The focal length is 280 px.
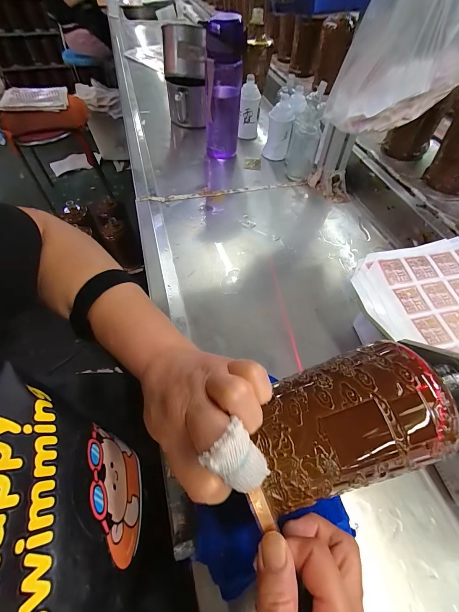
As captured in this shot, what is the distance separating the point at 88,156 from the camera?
5.665ft

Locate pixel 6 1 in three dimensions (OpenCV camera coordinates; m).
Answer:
(-1.318, -1.802, 1.652)

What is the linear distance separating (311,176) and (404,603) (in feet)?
2.061

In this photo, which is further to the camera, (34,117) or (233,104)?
(34,117)

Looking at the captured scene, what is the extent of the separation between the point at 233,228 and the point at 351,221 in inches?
9.21

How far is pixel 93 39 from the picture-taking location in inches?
60.70

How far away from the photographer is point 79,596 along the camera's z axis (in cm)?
16.9

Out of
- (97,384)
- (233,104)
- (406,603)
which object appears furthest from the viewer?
(233,104)

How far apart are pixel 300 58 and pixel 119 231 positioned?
75.4cm

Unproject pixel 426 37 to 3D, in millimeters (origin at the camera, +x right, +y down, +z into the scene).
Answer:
(234, -318, 331)

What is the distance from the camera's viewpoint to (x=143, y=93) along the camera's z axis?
3.152ft

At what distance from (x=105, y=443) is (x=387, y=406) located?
0.234 m

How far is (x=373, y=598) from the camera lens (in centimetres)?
23.0

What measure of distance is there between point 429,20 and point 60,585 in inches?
23.94

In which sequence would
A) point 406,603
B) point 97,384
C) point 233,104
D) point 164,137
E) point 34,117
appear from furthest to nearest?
point 34,117, point 164,137, point 233,104, point 97,384, point 406,603

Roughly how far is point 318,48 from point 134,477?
3.427ft

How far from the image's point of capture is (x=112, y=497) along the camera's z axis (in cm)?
23.0

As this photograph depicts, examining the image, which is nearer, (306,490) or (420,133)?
(306,490)

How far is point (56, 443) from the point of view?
200 mm

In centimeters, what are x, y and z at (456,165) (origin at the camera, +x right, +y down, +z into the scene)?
(41.0, -25.4, 50.4)

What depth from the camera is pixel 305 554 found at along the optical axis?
0.170 meters

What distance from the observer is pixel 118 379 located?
450mm

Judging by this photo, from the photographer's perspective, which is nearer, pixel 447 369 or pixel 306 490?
pixel 306 490
